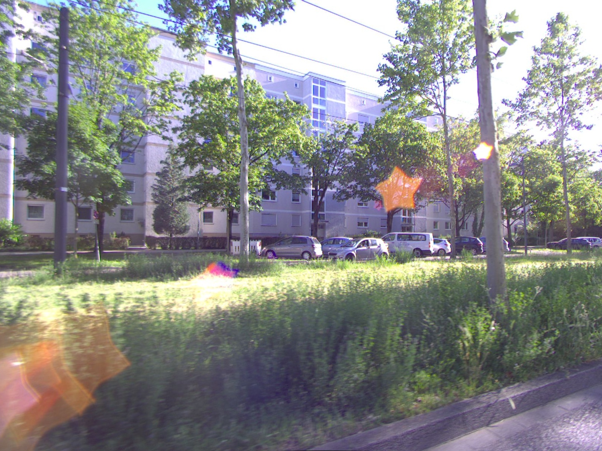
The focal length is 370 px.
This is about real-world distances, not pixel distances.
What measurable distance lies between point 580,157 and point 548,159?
7.75 meters

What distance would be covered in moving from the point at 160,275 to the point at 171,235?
2254 centimetres

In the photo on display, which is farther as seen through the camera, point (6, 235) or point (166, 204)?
point (166, 204)

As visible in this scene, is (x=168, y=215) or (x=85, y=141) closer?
(x=85, y=141)

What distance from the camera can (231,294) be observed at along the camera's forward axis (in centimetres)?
791

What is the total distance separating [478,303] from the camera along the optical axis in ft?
15.1

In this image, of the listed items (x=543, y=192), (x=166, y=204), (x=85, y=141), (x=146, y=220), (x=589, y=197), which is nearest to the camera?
(x=85, y=141)

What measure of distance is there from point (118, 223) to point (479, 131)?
124ft

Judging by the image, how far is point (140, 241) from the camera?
124 ft

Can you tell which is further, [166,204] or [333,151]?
[166,204]

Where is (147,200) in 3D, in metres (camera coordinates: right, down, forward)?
(-14.53, -2.24, 36.39)

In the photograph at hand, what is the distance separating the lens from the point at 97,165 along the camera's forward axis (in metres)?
19.4

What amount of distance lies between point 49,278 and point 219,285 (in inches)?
185

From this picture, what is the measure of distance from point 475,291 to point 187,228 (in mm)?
36015

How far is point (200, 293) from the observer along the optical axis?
26.7 feet

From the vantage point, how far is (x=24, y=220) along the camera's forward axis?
110 ft

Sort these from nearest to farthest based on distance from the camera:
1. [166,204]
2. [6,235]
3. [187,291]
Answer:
[187,291] → [6,235] → [166,204]

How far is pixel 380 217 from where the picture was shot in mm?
52792

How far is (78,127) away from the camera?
743 inches

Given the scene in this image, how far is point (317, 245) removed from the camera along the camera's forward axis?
25.0m

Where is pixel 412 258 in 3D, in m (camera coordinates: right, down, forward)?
(5.03, 1.40, 16.30)

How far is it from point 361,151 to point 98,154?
71.3 ft

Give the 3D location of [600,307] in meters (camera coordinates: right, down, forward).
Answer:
(3.84, 1.01, 4.50)
